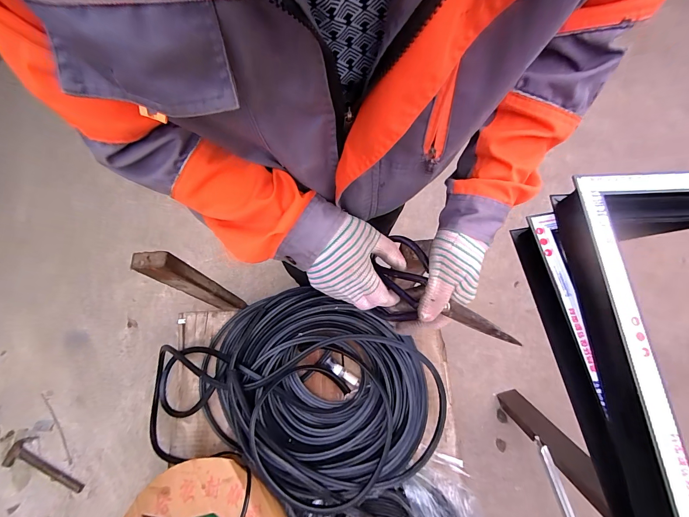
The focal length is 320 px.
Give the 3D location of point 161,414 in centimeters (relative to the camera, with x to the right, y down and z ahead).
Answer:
(-65.2, 55.4, 112.3)

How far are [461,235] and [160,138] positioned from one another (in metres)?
0.319

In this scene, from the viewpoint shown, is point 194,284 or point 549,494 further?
point 549,494

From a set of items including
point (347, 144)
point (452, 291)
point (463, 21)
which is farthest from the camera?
point (452, 291)

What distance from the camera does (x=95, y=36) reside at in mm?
176

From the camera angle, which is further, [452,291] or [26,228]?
[26,228]

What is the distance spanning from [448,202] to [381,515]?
0.891 metres

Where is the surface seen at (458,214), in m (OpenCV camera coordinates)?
(0.129, -0.049, 0.356)

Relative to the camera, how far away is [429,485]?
34.10 inches

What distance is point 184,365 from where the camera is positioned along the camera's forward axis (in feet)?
3.414

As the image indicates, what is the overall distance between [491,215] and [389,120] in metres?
0.185

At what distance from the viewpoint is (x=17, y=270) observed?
4.584 ft

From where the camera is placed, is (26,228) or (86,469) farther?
(26,228)

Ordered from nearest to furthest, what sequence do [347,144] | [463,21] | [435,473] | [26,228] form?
[463,21] → [347,144] → [435,473] → [26,228]

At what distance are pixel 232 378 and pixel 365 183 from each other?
75.7 cm

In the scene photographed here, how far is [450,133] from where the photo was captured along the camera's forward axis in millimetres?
274

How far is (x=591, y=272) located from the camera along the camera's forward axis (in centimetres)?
51.2

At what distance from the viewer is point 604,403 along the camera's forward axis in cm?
46.2

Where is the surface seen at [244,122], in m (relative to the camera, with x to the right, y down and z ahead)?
(-0.078, -0.107, 0.248)

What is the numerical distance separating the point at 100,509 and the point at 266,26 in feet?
5.077

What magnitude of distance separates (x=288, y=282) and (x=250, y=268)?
0.176 m

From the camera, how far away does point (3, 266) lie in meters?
1.405

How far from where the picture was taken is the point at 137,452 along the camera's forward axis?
1150 mm
